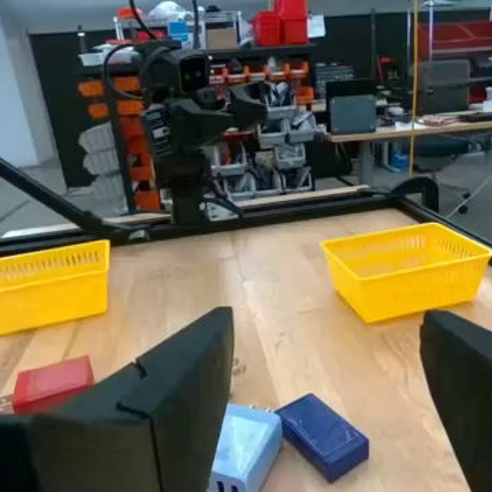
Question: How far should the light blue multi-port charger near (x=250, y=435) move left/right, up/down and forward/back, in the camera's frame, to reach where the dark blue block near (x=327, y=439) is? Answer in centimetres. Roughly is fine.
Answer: 5 right, 0 down and 0 forward

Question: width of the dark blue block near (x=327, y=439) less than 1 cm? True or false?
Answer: False.

